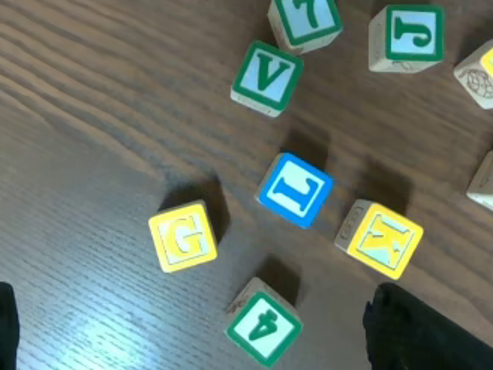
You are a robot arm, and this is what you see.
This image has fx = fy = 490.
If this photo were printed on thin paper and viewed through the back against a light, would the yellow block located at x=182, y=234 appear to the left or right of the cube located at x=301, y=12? right
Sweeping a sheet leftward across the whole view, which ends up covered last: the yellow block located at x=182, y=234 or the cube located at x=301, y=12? the yellow block
